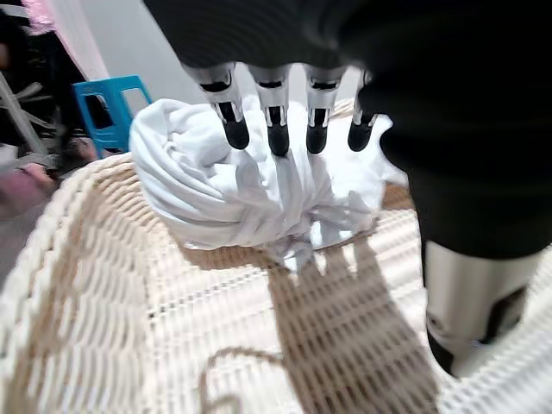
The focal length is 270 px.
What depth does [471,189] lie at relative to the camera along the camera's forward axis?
0.176 ft

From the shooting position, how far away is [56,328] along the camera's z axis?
0.128m

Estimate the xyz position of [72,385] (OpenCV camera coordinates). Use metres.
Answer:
(-0.093, 0.073, 0.120)

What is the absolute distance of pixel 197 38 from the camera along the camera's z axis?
0.237 feet

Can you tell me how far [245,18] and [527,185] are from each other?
6.9cm

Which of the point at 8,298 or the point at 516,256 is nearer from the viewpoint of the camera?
the point at 516,256

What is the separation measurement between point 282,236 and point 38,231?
0.499 ft

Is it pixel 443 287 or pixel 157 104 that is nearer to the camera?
pixel 443 287

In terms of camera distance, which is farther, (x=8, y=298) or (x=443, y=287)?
(x=8, y=298)

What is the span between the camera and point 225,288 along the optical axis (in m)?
0.202

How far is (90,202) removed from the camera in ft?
0.652

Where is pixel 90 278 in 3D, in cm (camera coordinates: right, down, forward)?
(-11.6, 3.4, 16.4)

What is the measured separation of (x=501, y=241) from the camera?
5.7 cm

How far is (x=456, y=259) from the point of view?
0.065m

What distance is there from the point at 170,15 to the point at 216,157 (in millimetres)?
111

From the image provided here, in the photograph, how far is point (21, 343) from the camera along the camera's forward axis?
0.108 meters

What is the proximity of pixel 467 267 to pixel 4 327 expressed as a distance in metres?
0.167

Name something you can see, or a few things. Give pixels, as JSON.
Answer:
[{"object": "white clothes", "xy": [250, 185]}, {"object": "blue stool", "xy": [116, 100]}]
